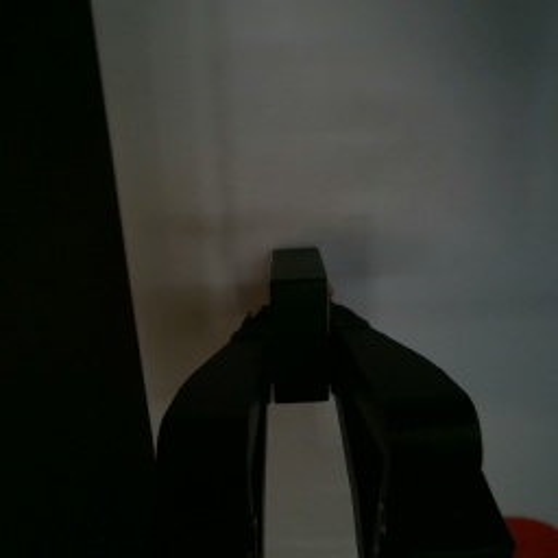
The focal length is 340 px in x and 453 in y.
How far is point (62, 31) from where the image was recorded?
12.9 centimetres

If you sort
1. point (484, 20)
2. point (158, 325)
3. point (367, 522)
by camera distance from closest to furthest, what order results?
point (367, 522)
point (484, 20)
point (158, 325)

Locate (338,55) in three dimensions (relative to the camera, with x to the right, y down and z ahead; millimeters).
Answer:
(22, -64, 130)

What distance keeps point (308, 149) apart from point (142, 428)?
0.423 feet

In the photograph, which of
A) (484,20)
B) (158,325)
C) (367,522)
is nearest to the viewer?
(367,522)

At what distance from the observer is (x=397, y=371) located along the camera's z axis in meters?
0.087

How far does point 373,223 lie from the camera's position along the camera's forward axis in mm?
145

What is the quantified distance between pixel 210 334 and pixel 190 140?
65 millimetres

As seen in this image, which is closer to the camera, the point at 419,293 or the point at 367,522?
the point at 367,522

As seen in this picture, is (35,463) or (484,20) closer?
(484,20)

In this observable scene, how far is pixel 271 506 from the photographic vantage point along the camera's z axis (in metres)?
0.181

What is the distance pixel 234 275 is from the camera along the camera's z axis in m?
0.151

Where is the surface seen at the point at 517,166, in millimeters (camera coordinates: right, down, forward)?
(97, -35, 139)

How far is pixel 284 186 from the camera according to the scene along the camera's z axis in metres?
0.141

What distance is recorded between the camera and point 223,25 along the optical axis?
0.419 ft

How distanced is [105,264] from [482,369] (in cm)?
17.8

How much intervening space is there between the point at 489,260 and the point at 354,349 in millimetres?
88

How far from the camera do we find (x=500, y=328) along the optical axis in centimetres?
15.6

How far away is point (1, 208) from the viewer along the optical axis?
145mm

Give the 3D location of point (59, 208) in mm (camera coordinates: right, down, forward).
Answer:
(-95, -23, 145)

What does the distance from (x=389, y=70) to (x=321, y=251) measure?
0.059m
